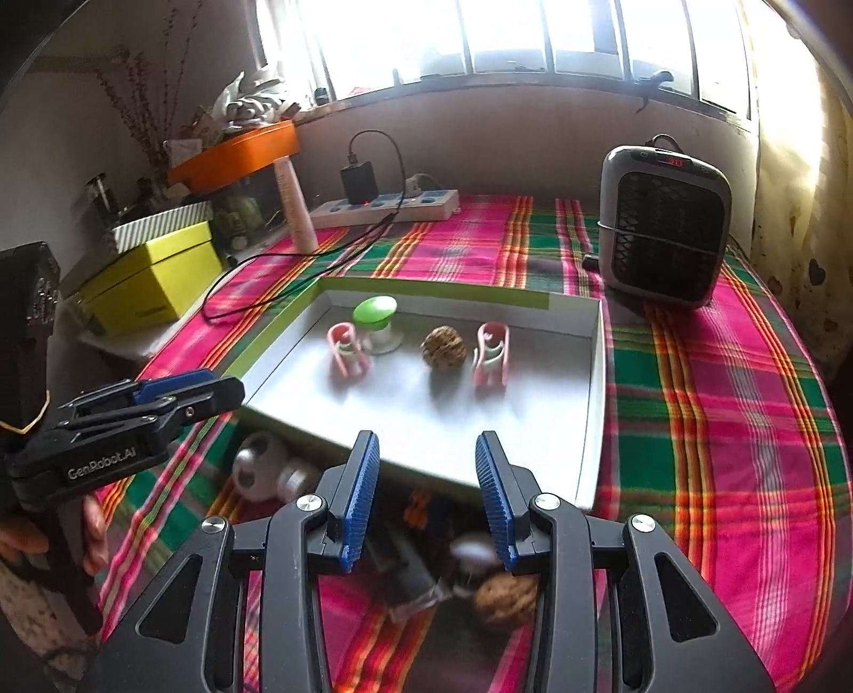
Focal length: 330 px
Comparing the walnut at (x=442, y=349) with the box at (x=149, y=287), the nearer to the camera is the walnut.
